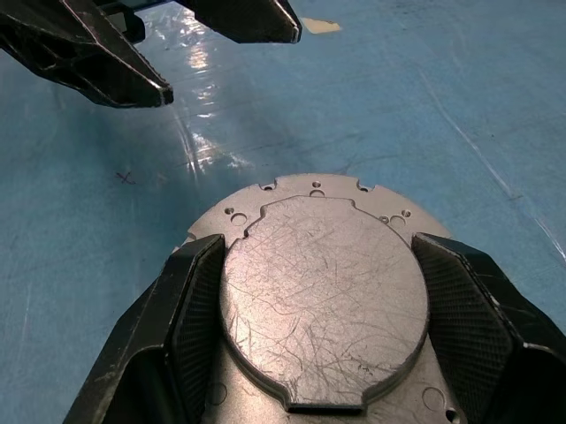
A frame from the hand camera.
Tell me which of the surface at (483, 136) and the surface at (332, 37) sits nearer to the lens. surface at (483, 136)
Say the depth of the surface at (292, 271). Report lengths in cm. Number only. 8.8
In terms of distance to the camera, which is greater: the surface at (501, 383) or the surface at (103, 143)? surface at (103, 143)
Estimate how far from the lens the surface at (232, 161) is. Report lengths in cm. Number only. 18.7
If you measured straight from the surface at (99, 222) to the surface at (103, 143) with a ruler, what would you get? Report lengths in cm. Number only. 5.7
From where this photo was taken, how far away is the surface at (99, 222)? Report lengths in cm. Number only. 16.7
